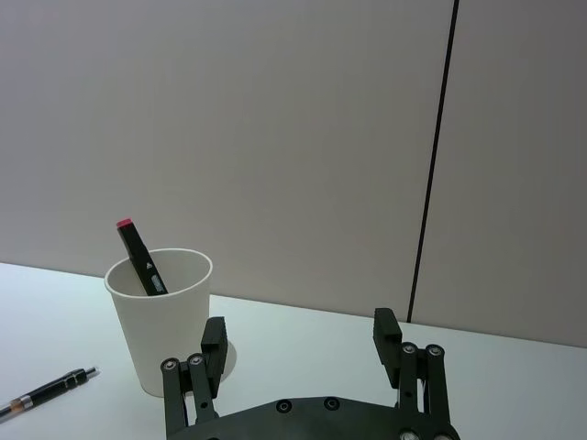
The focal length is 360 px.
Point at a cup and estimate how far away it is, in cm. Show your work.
Pixel: (161, 325)
Endpoints: (124, 334), (208, 304)
Apparent span = sqrt((208 - 124)**2 + (334 - 304)**2) = 89 px
True span ~ 7.2 cm
Depth = focal length * true span / apparent span = 360 * 7.2 / 89 = 29.1 cm
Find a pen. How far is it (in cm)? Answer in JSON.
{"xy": [74, 378], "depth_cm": 33.5}
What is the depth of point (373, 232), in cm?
40.6
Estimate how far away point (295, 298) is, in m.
0.461
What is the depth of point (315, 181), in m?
0.401
